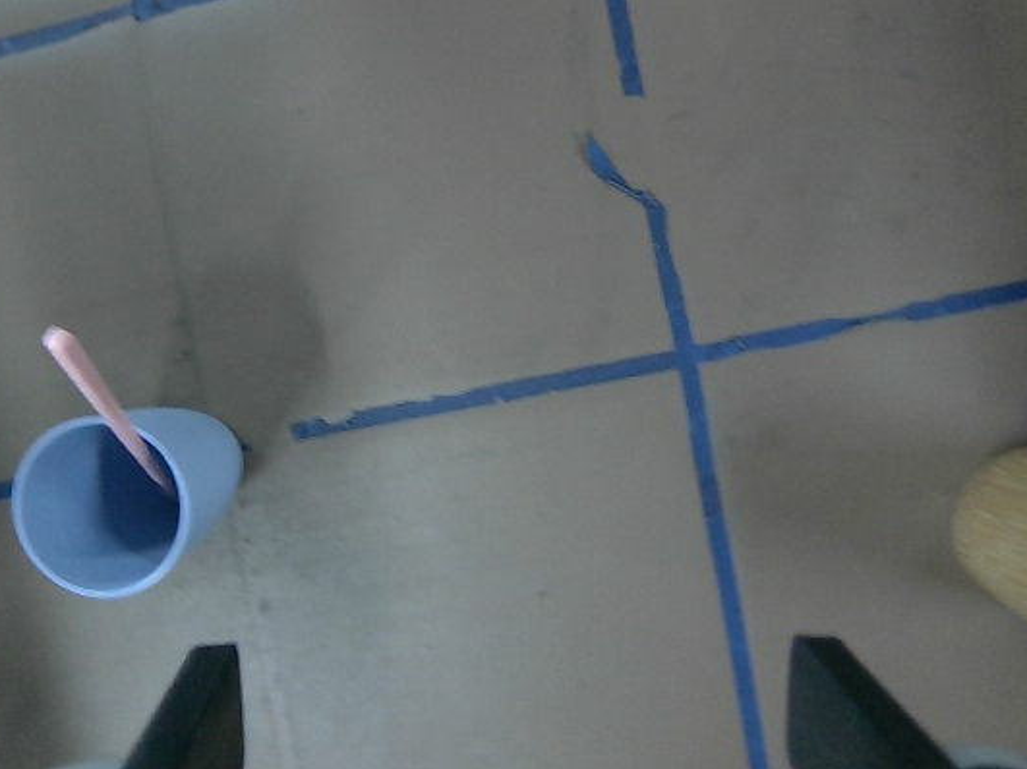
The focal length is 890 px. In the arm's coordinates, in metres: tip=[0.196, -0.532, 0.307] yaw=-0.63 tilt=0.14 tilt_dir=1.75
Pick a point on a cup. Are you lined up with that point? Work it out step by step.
Cup: pixel (101, 530)
Going straight down, the gripper lands at: (530, 452)
Gap right in the image ≈ -0.208 m
Gap up in the image ≈ -0.030 m
Image right, in the arm's axes = (cos(yaw), sin(yaw)) = (cos(-0.63), sin(-0.63)) = (0.808, -0.589)
Image up, in the arm's axes = (-sin(yaw), cos(yaw)) = (0.589, 0.808)
Move = gap right × image right + gap up × image up = -0.208 × (0.808, -0.589) + (-0.030) × (0.589, 0.808) = (-0.186, 0.098) m
New position = tip + move = (0.196, -0.532) + (-0.186, 0.098) = (0.010, -0.434) m
Length of the move = √((-0.186)² + 0.098²) = 0.210 m
Lined up (within 0.02 m)? 0.210 ≥ 0.02, so no
